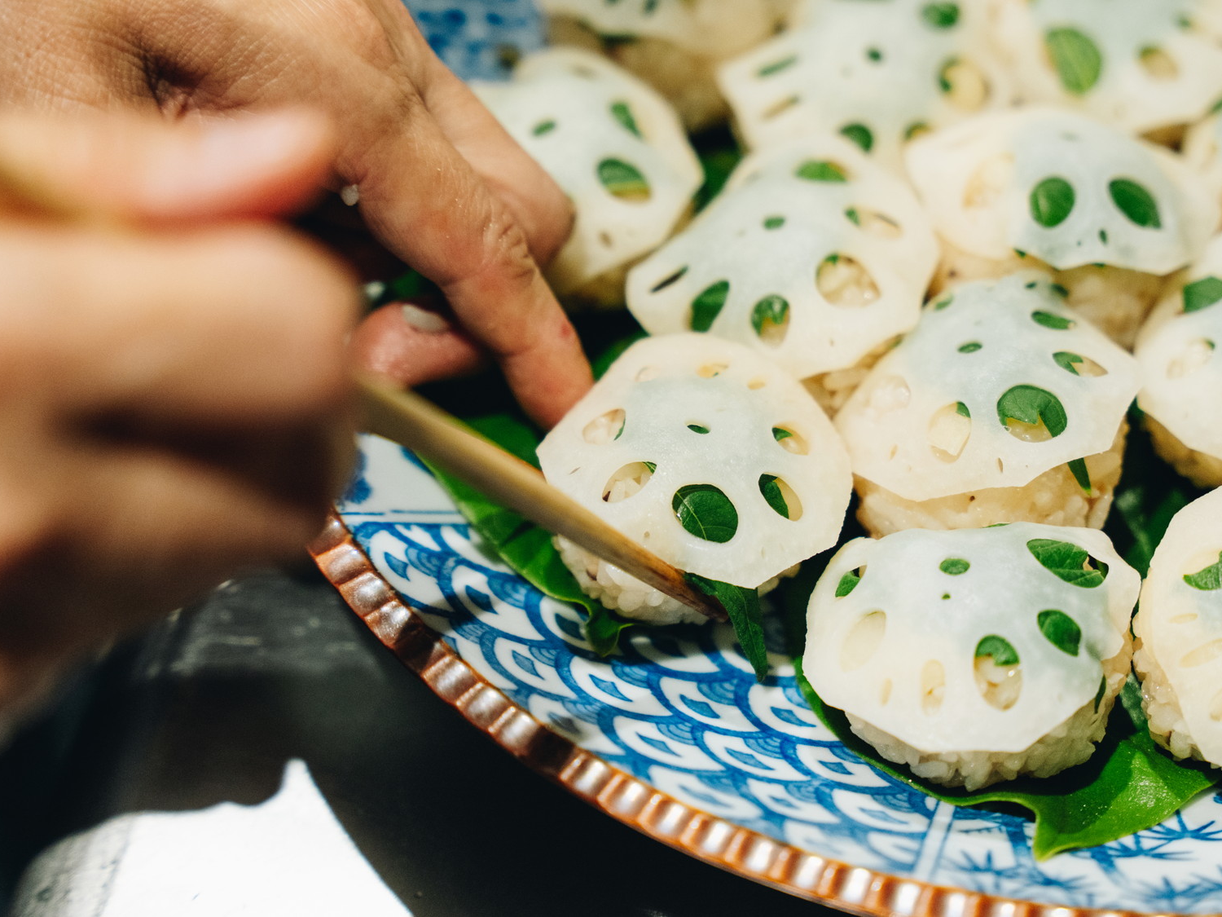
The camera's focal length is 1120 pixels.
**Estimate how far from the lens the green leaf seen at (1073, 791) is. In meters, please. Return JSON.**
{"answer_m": 0.165}

